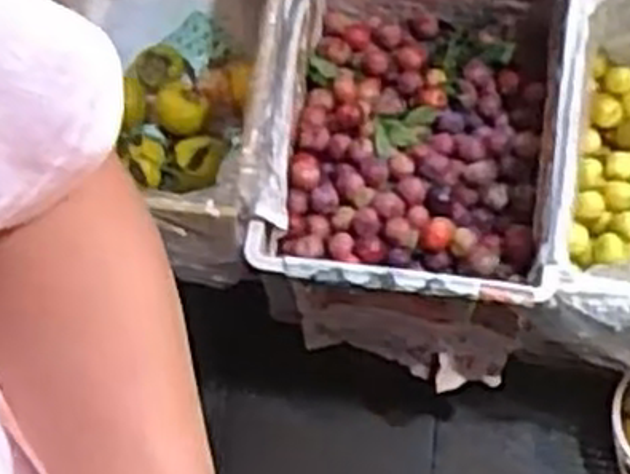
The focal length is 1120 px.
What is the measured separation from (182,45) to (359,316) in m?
0.54

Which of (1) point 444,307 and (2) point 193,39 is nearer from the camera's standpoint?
(1) point 444,307

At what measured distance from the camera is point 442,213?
4.531 ft

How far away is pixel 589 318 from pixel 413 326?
8.33 inches

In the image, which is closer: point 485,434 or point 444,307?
point 444,307

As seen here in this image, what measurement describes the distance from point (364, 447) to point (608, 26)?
66.5 cm

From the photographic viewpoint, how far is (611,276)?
126.7 cm

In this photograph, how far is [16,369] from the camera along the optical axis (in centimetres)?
46.0

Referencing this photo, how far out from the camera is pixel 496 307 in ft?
4.14

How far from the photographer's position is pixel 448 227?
1363 millimetres

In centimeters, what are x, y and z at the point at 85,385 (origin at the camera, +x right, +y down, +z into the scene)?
(-9.4, 6.1, 46.2)

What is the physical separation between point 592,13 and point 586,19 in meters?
0.01

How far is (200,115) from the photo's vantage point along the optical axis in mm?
1530

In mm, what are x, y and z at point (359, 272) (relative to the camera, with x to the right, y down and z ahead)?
(51, 40, 1265)

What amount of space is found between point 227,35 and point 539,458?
0.77 m

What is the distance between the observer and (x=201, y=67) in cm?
159.5

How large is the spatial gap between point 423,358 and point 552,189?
294mm

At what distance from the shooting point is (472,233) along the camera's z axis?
1.36 m

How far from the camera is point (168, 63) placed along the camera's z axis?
1.59 meters

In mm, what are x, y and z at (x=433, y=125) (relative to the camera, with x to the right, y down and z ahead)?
(154, -144, 1466)

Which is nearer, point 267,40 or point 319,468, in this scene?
point 267,40
